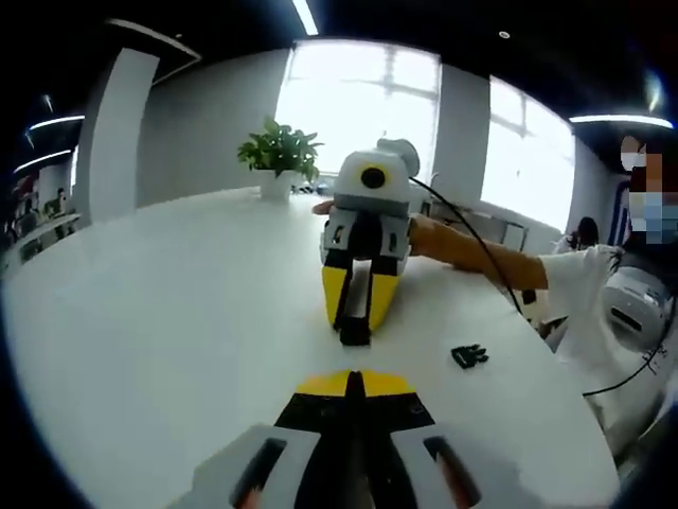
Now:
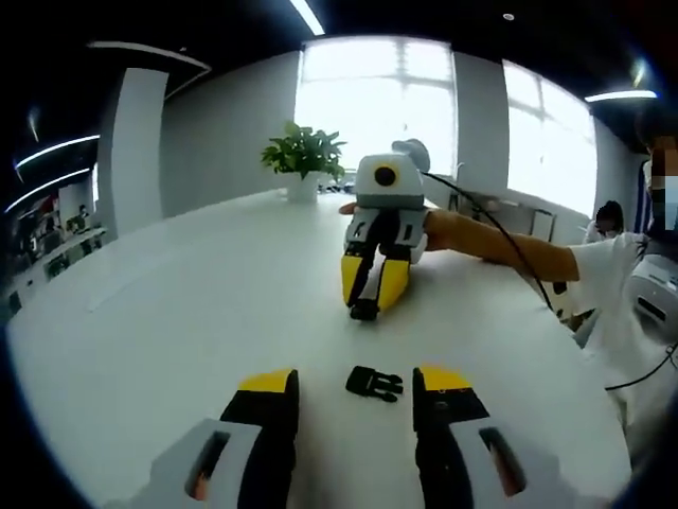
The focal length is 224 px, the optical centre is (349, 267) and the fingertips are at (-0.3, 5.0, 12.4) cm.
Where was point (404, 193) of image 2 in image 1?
[390, 198]
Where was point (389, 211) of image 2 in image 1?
[370, 215]
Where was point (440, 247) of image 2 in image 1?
[415, 254]
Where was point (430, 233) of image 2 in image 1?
[412, 242]
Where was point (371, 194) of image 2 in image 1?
[355, 196]
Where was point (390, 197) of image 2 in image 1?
[375, 201]
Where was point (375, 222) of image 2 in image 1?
[354, 226]
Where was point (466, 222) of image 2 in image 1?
[445, 231]
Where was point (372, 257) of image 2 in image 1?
[351, 265]
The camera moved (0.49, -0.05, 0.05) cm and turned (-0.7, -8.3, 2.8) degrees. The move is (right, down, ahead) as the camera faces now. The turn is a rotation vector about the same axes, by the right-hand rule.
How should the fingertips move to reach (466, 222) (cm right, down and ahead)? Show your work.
In image 1: (445, 231)
Lens distortion: too large to triangulate
Estimated depth ≈ 27.7 cm
Right of the camera ≈ 16.3 cm
Down from the camera ≈ -6.3 cm
From the fingertips = (right, down, depth) - fingertips = (16.3, -6.3, 27.7) - (-0.3, 5.0, 12.4) = (16.6, -11.3, 15.3) cm
Between the fingers? no
